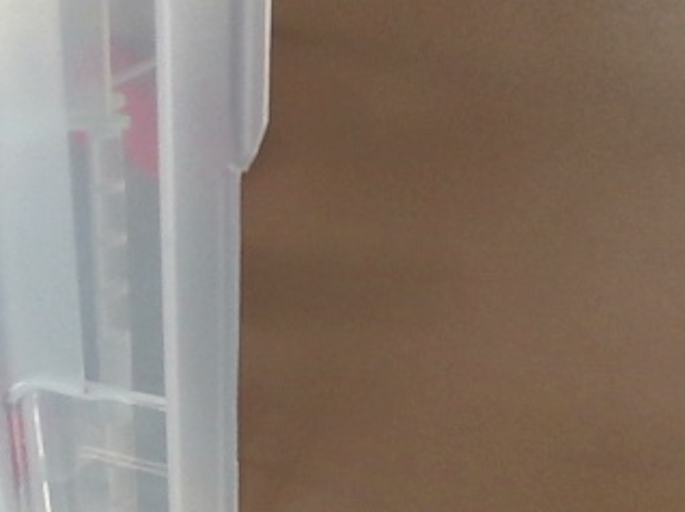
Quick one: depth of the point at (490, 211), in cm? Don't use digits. Thirty-one centimetres.
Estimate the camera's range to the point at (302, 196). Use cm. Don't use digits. Thirty-three centimetres.
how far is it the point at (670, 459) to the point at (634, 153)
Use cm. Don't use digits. Twelve centimetres.
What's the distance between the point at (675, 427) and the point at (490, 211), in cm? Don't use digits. Eleven centimetres.
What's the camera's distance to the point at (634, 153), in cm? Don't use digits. Twenty-nine centimetres.
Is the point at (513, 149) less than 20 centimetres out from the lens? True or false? False.
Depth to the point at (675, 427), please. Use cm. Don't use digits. Thirty-two centimetres.
